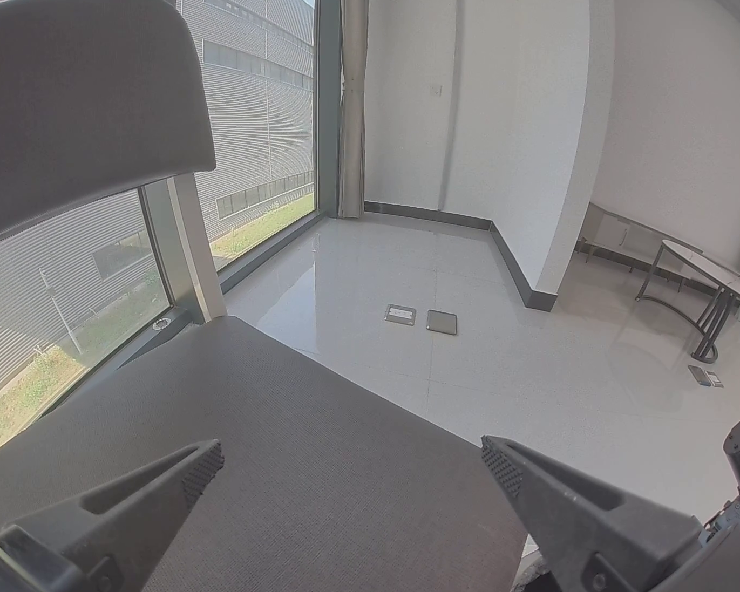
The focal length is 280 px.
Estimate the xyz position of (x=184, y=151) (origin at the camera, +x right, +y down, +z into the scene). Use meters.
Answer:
(-0.176, -0.143, 0.219)

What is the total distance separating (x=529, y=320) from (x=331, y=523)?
4.122 feet

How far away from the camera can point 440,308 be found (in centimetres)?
117.3

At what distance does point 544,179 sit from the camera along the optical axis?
122.2cm

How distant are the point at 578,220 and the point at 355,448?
1.299 m

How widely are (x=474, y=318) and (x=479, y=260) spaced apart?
657 millimetres

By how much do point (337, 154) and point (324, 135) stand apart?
0.568 feet

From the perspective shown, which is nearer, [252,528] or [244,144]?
[252,528]

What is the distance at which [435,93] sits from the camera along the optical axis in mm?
1850

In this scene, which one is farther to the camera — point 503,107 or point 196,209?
point 503,107

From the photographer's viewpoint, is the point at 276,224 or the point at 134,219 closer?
the point at 134,219

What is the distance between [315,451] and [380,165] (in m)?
2.374

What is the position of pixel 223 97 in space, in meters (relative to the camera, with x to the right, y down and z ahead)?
(-0.603, -0.860, 0.947)

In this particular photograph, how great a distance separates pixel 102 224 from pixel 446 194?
226.0 cm

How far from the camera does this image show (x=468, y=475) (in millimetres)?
171

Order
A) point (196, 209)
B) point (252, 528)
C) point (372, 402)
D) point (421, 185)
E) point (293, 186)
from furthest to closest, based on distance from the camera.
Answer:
point (421, 185) > point (293, 186) > point (196, 209) > point (372, 402) > point (252, 528)

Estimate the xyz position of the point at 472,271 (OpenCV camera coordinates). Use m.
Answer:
(0.574, -0.141, 1.536)

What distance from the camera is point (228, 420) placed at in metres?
0.190

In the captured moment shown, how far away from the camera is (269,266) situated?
4.515ft

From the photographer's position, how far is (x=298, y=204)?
1859mm

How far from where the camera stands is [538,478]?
0.063m

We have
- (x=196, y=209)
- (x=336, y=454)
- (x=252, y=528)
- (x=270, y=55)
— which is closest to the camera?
(x=252, y=528)

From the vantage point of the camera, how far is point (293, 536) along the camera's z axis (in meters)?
0.126
